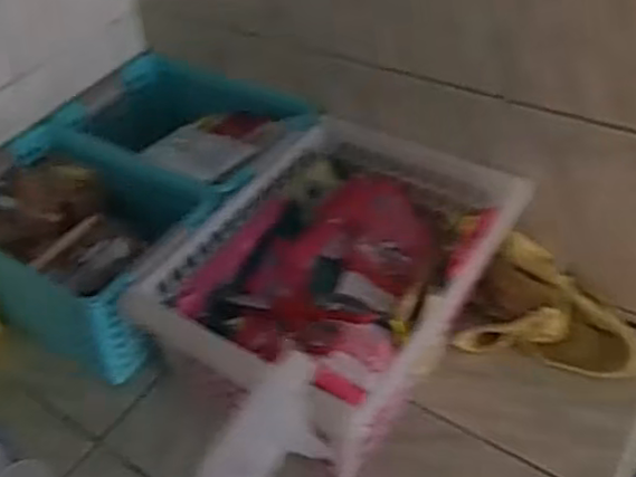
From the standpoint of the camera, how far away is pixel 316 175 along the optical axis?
798mm

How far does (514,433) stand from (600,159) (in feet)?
0.847

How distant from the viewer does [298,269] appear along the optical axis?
730mm

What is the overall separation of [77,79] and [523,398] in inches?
23.76

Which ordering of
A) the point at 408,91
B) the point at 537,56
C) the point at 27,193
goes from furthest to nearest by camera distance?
the point at 27,193 → the point at 408,91 → the point at 537,56

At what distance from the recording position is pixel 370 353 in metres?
0.650

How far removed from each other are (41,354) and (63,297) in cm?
7.7

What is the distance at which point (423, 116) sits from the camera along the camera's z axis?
0.753m

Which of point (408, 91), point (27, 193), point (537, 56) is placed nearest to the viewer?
point (537, 56)

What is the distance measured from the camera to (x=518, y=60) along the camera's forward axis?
0.668m

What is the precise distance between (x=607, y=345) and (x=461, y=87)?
0.302 m

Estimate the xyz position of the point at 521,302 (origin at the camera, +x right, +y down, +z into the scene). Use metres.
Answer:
(0.195, 0.061, 0.739)

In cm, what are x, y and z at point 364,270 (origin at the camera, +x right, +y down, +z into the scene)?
(4.5, 3.2, 74.7)

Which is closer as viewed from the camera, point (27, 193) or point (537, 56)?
point (537, 56)

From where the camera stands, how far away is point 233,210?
73.1 centimetres

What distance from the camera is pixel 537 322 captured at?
0.714m

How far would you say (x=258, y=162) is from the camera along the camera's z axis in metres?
0.759

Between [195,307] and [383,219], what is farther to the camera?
[383,219]

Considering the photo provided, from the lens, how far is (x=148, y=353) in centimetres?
71.5

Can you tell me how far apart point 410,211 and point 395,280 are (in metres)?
0.078

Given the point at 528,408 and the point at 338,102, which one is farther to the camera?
the point at 338,102

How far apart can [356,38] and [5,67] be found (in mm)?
381

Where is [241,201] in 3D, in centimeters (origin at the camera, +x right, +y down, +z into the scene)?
(-7.9, -3.8, 74.0)
